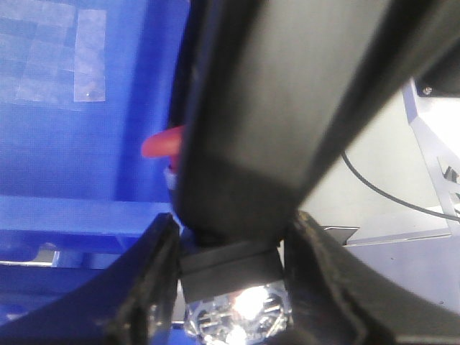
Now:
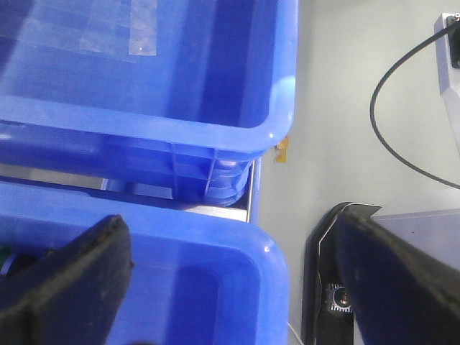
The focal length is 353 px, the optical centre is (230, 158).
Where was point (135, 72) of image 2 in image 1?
[82, 122]
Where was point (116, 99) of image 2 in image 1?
[61, 153]
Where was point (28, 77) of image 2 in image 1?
out of view
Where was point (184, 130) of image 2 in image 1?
[124, 215]
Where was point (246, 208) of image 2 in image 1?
hidden
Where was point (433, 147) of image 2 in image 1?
[400, 163]
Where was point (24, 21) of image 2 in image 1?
out of view
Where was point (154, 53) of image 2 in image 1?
[103, 99]
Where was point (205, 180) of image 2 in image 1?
hidden
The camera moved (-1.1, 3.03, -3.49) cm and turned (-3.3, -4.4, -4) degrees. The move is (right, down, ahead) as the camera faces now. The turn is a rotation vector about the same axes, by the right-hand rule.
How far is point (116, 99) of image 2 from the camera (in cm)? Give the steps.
In image 1: (61, 153)
Lens distortion: small
Corrected for the turn = (61, 153) rotated by (3.3, 4.4, 4) degrees = (94, 123)
Shift in y = 123 - 99 = 24 px
Pixels from centre = 123 - 158 = -35 px
Depth = (focal length * move down - pixels from centre * move ahead) / shift = (353 * 3.03 - (-35) * (-3.49)) / 24 = (1069.59 - 122.15) / 24 = 947.44 / 24 = 39.5 cm
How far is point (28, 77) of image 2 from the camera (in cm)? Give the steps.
In image 1: out of view, so can't triangulate
Depth by eye: about 39.0 cm
